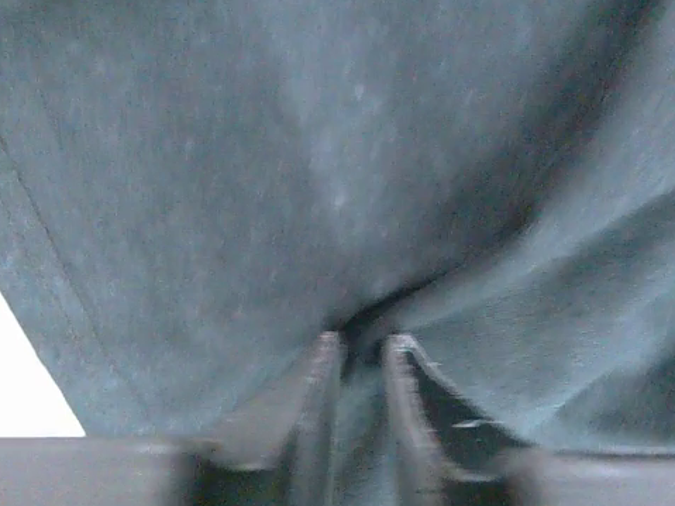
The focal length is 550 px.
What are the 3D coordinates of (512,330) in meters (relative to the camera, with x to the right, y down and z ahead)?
(0.049, 0.022, 0.152)

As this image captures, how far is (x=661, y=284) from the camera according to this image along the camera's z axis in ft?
0.478

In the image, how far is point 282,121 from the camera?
0.131m

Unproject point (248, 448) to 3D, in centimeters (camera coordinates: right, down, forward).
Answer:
(-1.2, 2.6, 7.4)

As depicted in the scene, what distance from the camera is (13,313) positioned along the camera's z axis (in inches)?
6.01

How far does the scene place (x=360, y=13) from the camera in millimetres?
123

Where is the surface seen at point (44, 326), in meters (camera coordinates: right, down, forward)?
(-0.081, 0.020, 0.154)

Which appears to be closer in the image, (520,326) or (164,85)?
(164,85)

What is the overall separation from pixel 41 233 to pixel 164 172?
0.036m

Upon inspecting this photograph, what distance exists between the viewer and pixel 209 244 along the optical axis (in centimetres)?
14.5

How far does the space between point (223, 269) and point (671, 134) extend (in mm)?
116

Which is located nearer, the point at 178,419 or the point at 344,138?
the point at 344,138

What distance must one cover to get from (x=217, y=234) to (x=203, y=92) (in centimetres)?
3.5

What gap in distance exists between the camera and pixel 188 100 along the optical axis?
13.2 centimetres

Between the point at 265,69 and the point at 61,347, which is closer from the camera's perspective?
the point at 265,69

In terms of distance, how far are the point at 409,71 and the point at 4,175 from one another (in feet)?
0.331

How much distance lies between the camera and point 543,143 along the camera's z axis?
13.3cm

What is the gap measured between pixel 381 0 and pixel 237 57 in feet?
0.113

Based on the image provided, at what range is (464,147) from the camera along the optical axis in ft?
0.439

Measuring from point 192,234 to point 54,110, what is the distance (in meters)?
0.043

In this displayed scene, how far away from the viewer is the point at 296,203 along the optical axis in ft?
0.456
